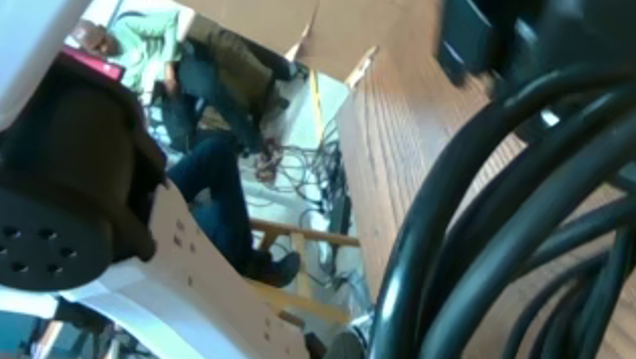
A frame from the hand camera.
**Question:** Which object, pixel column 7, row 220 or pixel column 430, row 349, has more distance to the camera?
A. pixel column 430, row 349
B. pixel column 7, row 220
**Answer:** B

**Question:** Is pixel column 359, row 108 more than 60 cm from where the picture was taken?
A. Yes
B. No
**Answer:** A

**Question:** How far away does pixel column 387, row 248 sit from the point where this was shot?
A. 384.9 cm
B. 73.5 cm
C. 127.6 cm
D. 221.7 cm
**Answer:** B

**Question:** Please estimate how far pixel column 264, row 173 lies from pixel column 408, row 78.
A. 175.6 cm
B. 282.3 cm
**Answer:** B

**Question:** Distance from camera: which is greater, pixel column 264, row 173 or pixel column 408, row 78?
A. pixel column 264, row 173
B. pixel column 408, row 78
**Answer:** A

